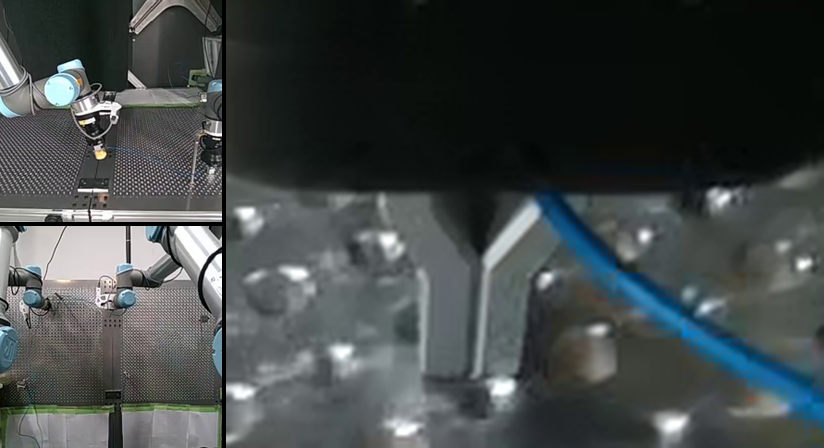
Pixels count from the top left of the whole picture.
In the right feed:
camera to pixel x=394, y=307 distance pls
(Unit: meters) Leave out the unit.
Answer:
0.152
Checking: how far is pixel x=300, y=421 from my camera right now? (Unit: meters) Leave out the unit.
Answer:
0.139
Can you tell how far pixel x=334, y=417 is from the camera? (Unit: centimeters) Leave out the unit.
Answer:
14.0
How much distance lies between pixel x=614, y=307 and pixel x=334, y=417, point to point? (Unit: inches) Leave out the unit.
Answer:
1.5
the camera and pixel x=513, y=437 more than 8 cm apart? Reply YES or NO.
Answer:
YES
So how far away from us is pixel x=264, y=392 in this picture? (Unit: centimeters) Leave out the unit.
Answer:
14.1
